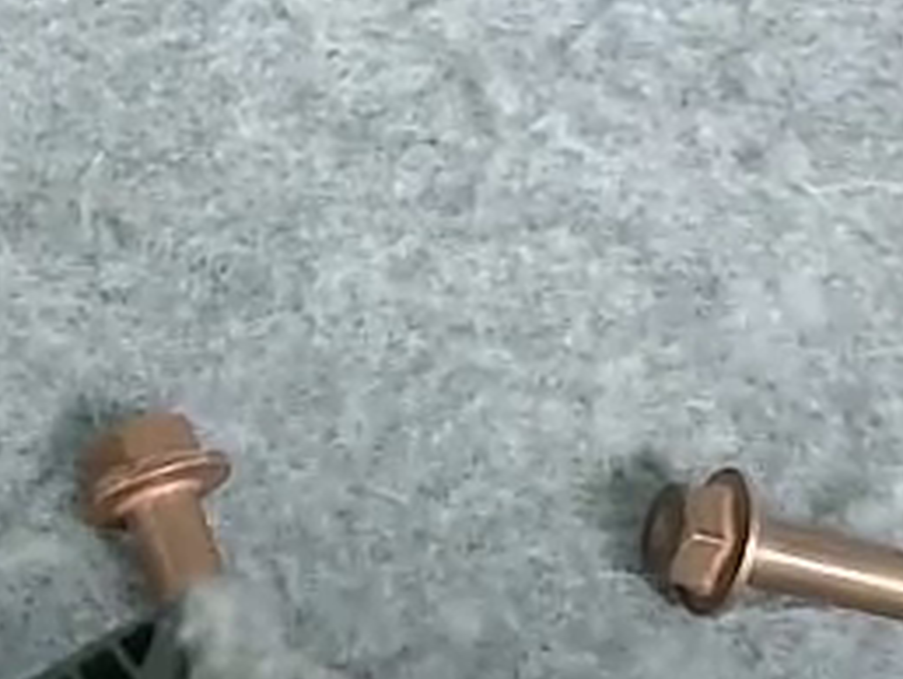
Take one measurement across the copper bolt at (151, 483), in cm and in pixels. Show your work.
Real span ~ 2.3 cm
Endpoints: (105, 430), (222, 564)
Span in the image = sqrt((222 - 105)**2 + (564 - 430)**2) = 178 px
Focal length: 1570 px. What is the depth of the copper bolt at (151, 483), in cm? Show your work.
Depth = focal length * real span / span in the image = 1570 * 2.3 / 178 = 20.3 cm
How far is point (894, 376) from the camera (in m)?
0.234
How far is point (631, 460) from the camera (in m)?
0.222
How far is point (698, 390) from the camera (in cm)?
22.8
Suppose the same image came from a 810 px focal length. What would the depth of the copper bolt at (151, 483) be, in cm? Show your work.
Depth = focal length * real span / span in the image = 810 * 2.3 / 178 = 10.5 cm
